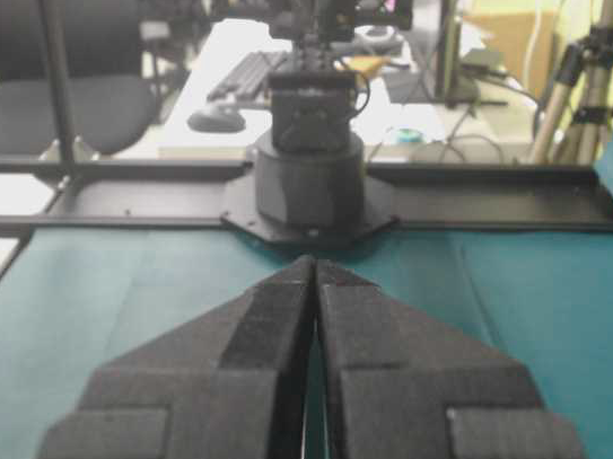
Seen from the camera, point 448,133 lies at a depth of 1349 mm.
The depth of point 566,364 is 590 mm.
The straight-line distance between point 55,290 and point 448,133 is 864 mm.
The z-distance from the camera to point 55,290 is 678 mm.
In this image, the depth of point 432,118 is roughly 1421 mm.
